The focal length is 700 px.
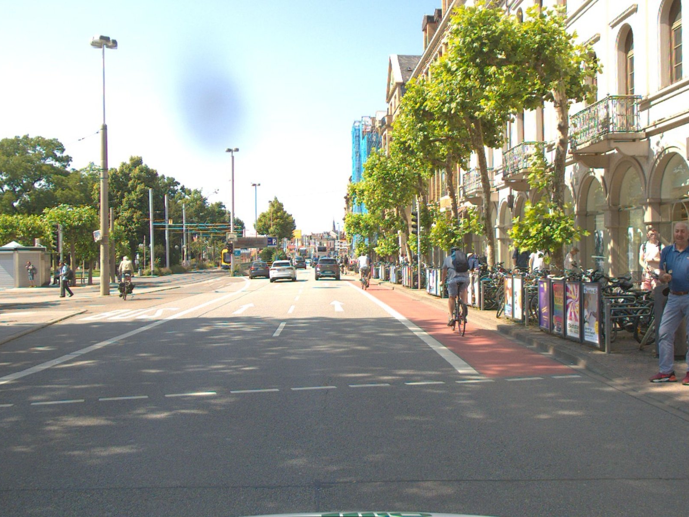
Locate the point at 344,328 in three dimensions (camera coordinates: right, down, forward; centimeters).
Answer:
(0, 140, 1452)

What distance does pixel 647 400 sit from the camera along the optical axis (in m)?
7.40

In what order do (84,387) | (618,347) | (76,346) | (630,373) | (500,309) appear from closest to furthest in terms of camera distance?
(84,387) < (630,373) < (618,347) < (76,346) < (500,309)

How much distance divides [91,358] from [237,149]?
209ft

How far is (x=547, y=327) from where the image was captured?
12.8 m

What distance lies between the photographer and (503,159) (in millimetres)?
28755

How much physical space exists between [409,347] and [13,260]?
44585 millimetres

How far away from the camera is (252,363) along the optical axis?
9.92 m

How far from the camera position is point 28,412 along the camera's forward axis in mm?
6828

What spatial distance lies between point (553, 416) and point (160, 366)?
5.50 meters

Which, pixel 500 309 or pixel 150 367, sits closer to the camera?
pixel 150 367

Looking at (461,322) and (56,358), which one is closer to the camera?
(56,358)

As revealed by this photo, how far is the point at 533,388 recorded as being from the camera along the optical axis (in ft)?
26.8

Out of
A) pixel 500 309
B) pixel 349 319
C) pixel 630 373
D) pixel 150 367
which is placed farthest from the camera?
pixel 500 309

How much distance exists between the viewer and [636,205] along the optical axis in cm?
2277

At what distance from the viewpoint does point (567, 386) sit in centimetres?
829

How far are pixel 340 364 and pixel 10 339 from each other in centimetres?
786

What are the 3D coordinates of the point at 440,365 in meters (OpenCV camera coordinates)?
(1.37, 1.45, 9.89)

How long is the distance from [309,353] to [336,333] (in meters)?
2.65

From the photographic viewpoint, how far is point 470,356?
1073 cm

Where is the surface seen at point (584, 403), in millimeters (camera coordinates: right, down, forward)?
(2507, 1438, 7292)

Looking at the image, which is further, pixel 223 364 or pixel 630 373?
pixel 223 364

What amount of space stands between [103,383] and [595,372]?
6.33 m
